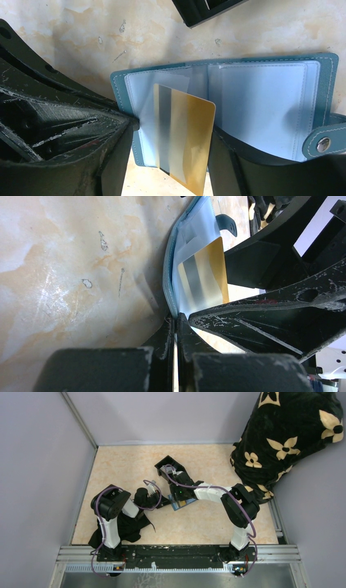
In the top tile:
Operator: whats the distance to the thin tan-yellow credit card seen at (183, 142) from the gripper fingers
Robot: 2.3 cm
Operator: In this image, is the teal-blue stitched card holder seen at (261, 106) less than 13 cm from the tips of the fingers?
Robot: Yes
